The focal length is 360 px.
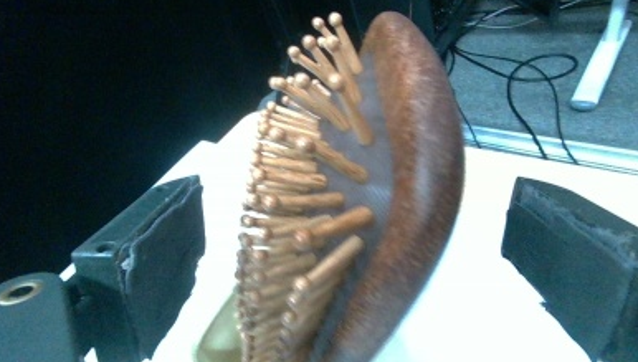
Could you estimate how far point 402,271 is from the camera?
7.1cm

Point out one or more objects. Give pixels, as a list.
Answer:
- brush (397,182)

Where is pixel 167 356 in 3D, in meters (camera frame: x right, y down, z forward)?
(-0.123, 0.143, 0.291)

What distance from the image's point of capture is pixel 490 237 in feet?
0.892

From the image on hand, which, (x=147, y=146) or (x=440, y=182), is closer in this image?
(x=440, y=182)

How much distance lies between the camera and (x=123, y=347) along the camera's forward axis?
67 mm

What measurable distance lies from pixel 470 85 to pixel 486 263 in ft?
4.128

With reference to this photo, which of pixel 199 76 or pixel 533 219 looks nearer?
pixel 533 219

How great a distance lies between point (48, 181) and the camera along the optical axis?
3.082 feet

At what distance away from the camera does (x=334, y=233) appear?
7.4cm

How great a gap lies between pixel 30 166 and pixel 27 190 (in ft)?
0.219

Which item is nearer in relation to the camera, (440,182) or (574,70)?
(440,182)

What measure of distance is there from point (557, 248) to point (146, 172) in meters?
1.221

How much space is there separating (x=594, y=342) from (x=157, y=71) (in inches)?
46.87

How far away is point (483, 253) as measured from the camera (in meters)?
0.264

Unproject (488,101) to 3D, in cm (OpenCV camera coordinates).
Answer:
(59.8, -28.0, 126.4)

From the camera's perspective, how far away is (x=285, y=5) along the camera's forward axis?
1.218 meters

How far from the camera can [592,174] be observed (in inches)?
11.84
